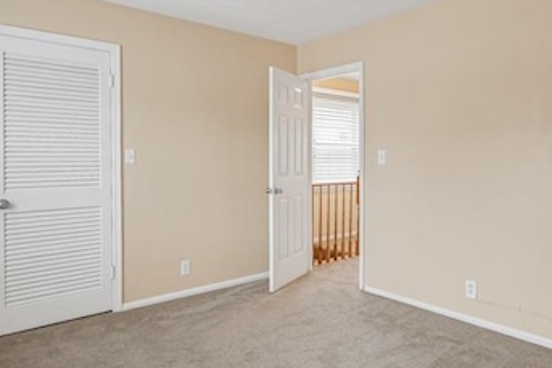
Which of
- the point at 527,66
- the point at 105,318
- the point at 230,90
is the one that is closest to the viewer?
the point at 527,66

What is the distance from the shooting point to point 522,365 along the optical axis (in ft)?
8.10

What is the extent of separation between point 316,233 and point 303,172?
1.77 meters

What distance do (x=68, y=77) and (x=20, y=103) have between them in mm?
362

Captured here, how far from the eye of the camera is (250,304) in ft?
11.8

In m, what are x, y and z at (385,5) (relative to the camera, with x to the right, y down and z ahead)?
(0.86, -1.39, 3.27)

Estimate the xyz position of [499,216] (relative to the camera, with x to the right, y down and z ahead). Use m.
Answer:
(1.52, 0.21, 2.89)

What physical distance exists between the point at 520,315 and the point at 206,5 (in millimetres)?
3138

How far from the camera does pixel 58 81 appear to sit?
313 centimetres

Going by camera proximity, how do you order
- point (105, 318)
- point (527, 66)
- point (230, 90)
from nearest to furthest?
point (527, 66)
point (105, 318)
point (230, 90)

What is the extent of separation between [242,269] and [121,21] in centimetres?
238

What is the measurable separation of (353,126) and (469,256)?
11.2 ft

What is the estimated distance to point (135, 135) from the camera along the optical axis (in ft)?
11.5

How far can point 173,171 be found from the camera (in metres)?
3.71

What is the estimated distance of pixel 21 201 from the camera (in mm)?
3053

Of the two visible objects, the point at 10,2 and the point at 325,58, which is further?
the point at 325,58

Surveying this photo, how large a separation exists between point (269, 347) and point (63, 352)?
1262 mm

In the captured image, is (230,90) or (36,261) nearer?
(36,261)

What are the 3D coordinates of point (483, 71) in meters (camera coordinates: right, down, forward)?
(1.45, -0.79, 2.92)

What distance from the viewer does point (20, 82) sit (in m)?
2.99

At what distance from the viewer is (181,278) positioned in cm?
379

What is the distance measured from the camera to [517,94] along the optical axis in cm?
275

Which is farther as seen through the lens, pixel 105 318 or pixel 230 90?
pixel 230 90
